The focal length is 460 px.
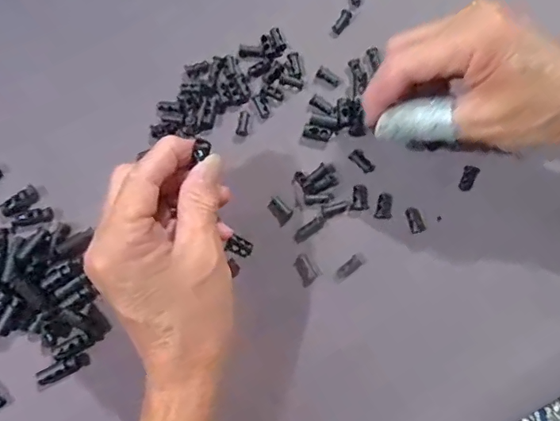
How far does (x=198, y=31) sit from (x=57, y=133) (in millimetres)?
267

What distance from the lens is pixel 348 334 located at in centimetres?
29.3

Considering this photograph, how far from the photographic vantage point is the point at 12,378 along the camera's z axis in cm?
42.4

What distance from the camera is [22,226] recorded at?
29.9 centimetres

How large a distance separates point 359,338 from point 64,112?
55.2cm

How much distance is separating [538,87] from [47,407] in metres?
0.471

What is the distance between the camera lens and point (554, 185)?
311mm

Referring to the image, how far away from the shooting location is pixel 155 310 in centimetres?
21.5

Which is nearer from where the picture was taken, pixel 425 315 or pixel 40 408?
pixel 425 315

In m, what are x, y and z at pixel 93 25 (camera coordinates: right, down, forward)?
(-0.272, -0.270, 0.671)

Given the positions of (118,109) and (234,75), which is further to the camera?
(118,109)

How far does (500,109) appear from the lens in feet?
0.759

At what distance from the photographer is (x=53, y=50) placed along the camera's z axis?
2.108ft

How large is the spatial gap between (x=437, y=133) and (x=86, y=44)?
1.942 ft

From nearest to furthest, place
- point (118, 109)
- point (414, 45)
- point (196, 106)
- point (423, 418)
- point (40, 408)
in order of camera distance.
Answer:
point (414, 45) → point (423, 418) → point (196, 106) → point (40, 408) → point (118, 109)

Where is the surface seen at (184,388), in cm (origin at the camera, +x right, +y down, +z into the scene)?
(-4.6, 8.5, 21.9)

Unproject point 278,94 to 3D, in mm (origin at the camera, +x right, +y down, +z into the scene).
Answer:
(-1, -79, 315)

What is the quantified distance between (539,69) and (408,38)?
0.217ft

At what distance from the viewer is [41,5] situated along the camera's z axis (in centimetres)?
63.2

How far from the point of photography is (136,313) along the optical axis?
0.214 metres

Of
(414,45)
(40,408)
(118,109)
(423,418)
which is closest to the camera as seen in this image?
(414,45)

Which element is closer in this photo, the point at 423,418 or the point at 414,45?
the point at 414,45

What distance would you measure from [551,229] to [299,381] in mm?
195
